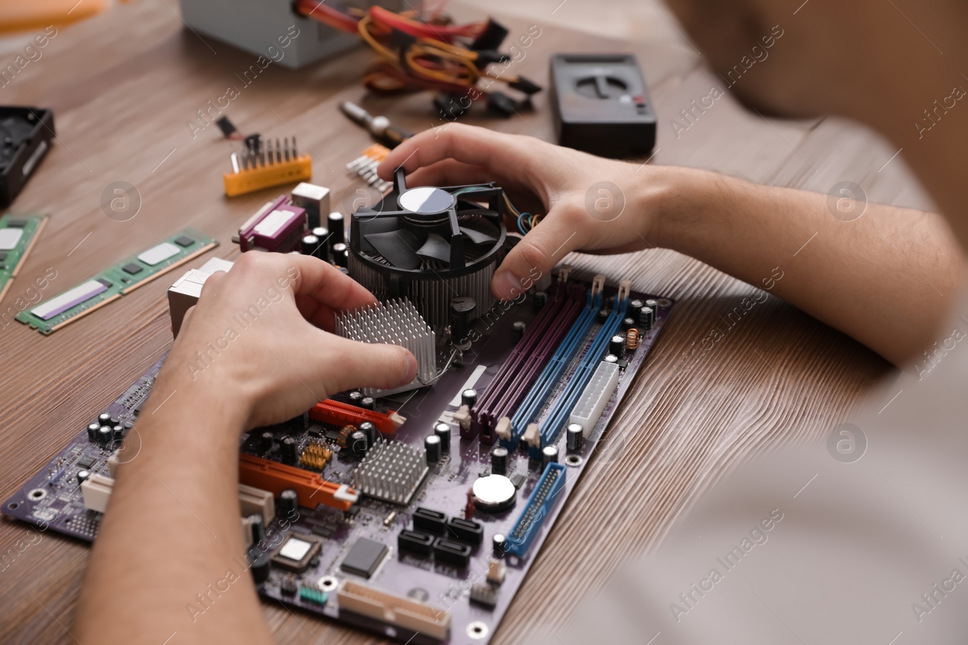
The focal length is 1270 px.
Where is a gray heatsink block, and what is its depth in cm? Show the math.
Pixel: (394, 333)
Edges: (356, 309), (435, 367)
Size in the image = √((435 − 356)² + (367 − 309)²) = 98 px
Real size ≈ 4.8 cm
Depth = focal length × real size ÷ size in the image = 1270 × 4.8 ÷ 98 = 62.2 cm
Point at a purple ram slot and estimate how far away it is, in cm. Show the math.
Pixel: (526, 362)
Edges: (472, 437), (578, 286)
Size in the image = √((578 − 472)² + (437 − 286)²) = 184 px
Real size ≈ 9.3 cm
Depth = focal length × real size ÷ size in the image = 1270 × 9.3 ÷ 184 = 64.2 cm
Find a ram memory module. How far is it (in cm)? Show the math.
Pixel: (115, 280)
Edges: (24, 323), (206, 236)
Size in the image = √((206 − 24)² + (323 − 236)²) = 202 px
Real size ≈ 11.1 cm
Depth = focal length × real size ÷ size in the image = 1270 × 11.1 ÷ 202 = 69.8 cm
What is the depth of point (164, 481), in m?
0.517
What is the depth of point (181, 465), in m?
0.522
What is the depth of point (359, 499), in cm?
57.0
